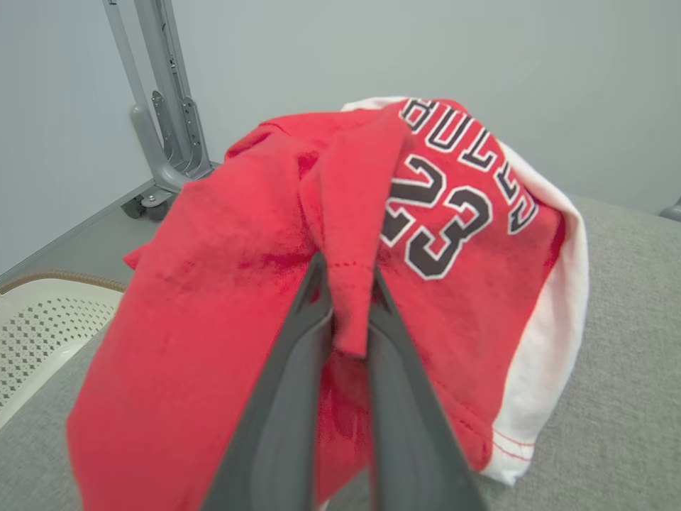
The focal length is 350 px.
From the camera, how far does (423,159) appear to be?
11.0 cm

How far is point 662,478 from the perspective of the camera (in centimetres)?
14.6

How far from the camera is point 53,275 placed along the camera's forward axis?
19.72 inches

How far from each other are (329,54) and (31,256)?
65.5 centimetres

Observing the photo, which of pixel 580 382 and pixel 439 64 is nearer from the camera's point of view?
pixel 580 382

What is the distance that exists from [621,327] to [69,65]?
798 mm

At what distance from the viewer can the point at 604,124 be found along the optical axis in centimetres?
51.2

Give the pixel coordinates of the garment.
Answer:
(274,235)

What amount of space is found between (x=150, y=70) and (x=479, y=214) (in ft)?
2.694

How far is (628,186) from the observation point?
55.1 cm

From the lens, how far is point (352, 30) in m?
0.572

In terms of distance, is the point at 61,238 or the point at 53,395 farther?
the point at 61,238

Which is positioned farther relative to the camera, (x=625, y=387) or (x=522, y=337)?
(x=625, y=387)

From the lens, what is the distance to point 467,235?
109mm

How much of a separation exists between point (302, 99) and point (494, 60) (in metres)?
0.355

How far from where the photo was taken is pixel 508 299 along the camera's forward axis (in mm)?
125

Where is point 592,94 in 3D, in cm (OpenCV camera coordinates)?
(36.8, -23.5, 49.5)

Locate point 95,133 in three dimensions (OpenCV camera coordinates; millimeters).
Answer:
(-466, -232, 631)
